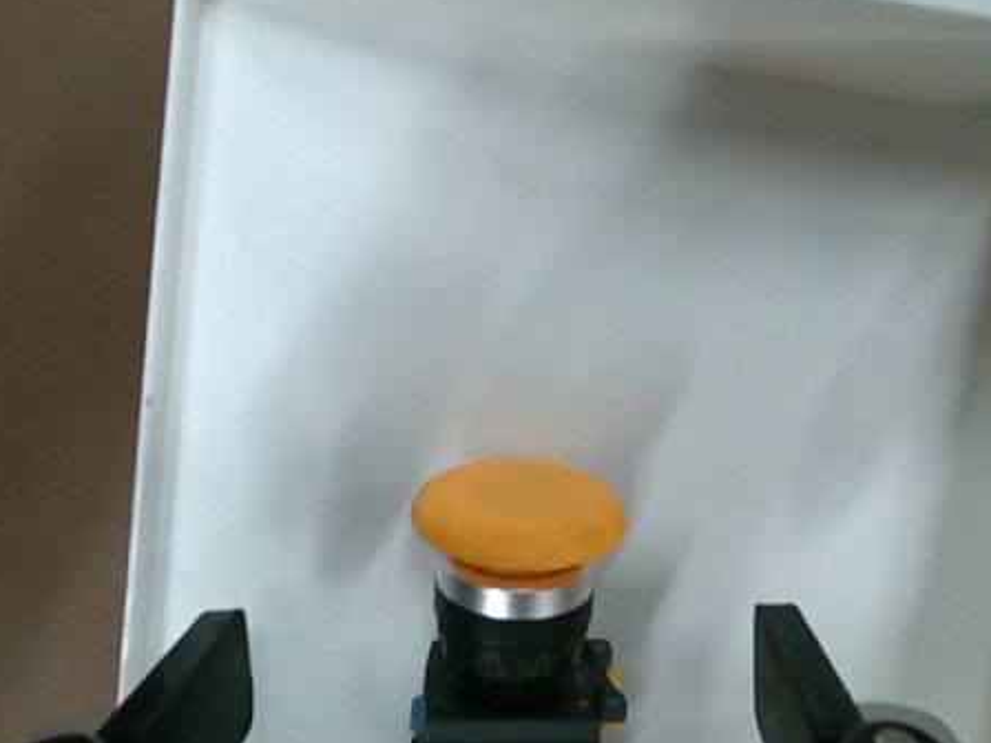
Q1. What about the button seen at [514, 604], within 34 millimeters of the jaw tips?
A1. Yes

